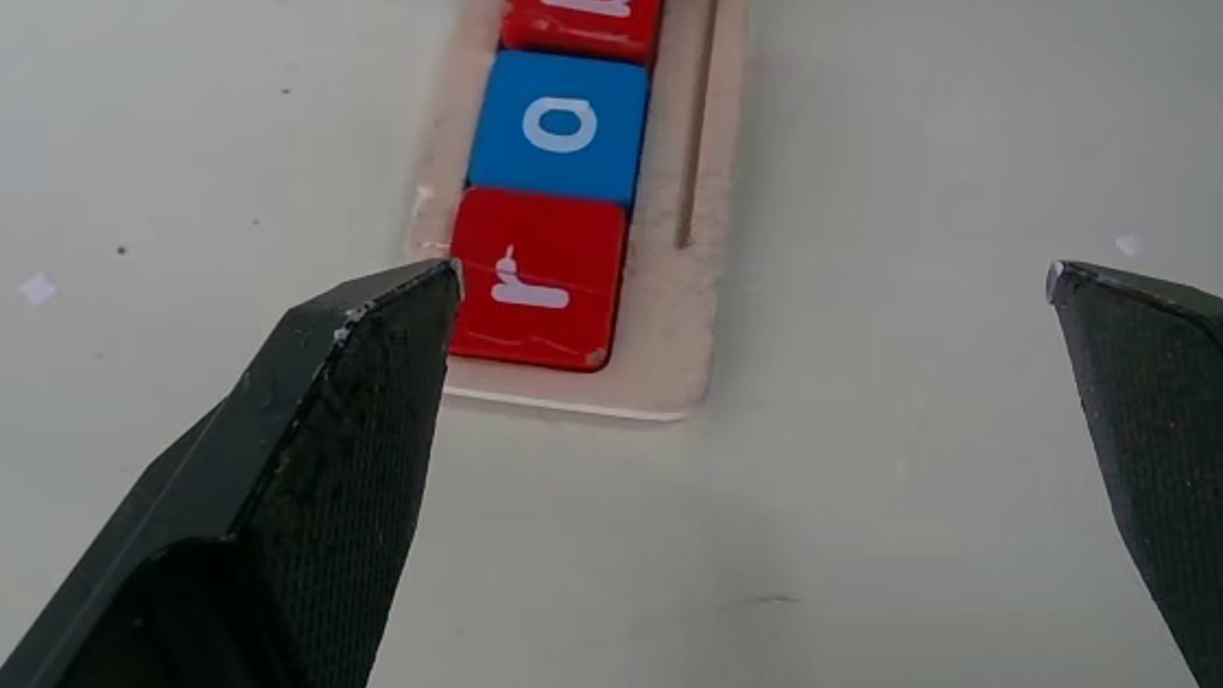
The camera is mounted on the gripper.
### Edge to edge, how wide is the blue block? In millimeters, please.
Around 31 mm.

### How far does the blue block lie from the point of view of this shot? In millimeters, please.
Around 163 mm.

